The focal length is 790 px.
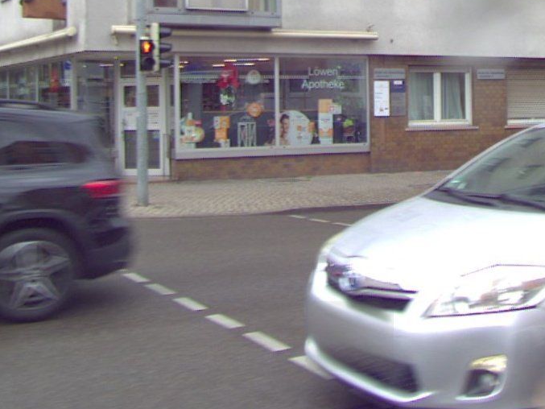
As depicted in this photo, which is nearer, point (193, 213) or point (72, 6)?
point (193, 213)

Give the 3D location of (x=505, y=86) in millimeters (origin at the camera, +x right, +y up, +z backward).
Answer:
(6103, 2942, -20094)

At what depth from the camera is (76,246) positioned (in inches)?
249

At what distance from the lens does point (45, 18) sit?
17023 mm

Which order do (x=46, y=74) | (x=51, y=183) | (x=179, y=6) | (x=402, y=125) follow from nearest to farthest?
(x=51, y=183) < (x=179, y=6) < (x=402, y=125) < (x=46, y=74)

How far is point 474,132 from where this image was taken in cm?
1967

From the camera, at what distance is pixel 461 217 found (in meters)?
5.12

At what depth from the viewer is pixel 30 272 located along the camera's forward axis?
20.9 feet

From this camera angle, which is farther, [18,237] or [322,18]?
[322,18]

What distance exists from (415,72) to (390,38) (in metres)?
1.26

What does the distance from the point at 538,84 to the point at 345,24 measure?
6.02 meters

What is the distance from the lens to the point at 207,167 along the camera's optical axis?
57.5 feet

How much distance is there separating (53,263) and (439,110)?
1496 centimetres

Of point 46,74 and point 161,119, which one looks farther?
point 46,74

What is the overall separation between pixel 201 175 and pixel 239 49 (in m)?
2.76

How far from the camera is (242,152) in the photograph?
17.7 meters

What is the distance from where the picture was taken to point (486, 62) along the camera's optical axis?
19596mm

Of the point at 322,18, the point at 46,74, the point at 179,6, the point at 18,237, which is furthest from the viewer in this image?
the point at 46,74

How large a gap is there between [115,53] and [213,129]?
9.11 ft

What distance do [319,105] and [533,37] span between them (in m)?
6.02

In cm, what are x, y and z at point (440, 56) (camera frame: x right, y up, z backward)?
(418, 351, -1917)

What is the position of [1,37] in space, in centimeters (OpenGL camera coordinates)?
(-691, 414, -2062)

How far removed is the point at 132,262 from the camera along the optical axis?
6588 millimetres
